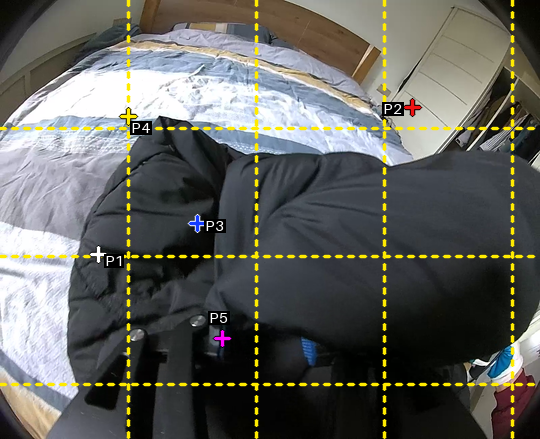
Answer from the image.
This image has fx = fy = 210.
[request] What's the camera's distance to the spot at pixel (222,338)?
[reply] 7.5 cm
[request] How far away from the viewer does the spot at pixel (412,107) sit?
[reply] 131.1 cm
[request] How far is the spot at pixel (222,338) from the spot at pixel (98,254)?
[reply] 11.0 cm
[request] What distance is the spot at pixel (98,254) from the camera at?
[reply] 10.9 cm
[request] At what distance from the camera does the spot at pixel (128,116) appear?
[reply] 27.7 cm
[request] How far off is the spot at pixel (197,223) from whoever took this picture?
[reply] 13.8 cm
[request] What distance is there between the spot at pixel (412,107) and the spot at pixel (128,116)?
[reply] 210.5 cm
